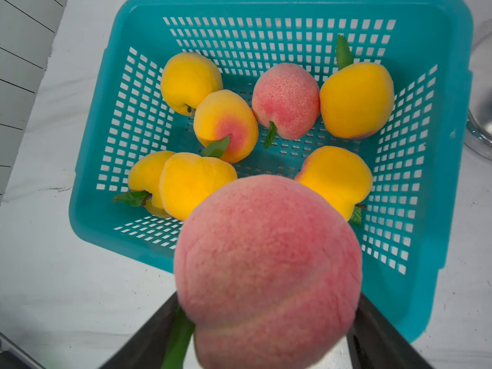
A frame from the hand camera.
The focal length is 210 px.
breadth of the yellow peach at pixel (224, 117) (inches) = 3
